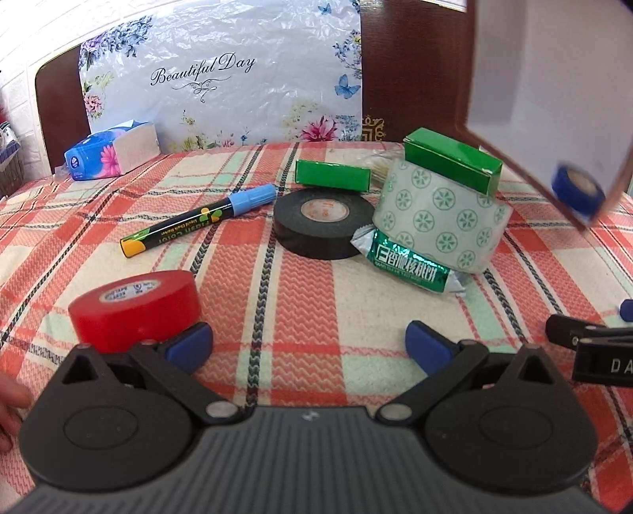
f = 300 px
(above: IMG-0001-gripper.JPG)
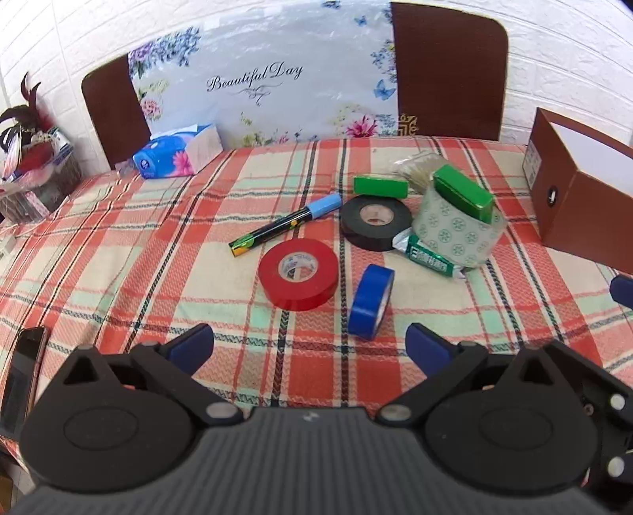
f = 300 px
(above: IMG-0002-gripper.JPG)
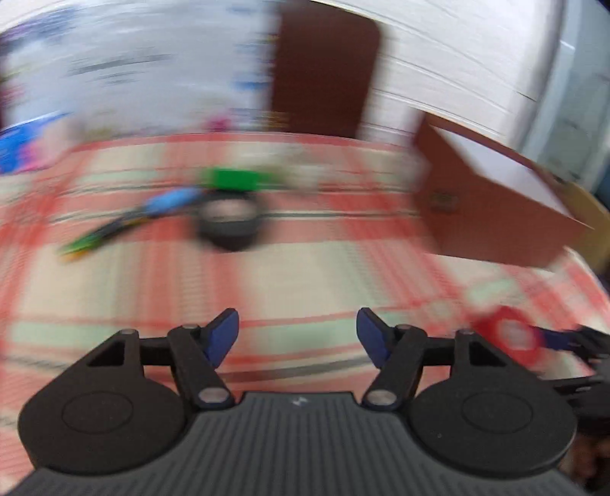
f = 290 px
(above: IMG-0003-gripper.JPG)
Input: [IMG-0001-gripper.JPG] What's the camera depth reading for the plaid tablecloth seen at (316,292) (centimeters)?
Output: 17.5
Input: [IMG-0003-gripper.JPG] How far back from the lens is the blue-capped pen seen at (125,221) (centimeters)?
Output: 22.3
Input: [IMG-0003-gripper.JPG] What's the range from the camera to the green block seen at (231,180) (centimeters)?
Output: 26.6
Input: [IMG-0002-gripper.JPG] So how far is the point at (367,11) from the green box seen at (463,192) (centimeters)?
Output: 35.1
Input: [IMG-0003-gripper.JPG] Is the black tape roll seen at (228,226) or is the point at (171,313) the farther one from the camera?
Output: black tape roll seen at (228,226)
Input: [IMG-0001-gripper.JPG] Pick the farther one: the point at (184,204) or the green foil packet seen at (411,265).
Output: point at (184,204)
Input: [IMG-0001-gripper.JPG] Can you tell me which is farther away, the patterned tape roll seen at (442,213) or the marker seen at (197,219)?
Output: marker
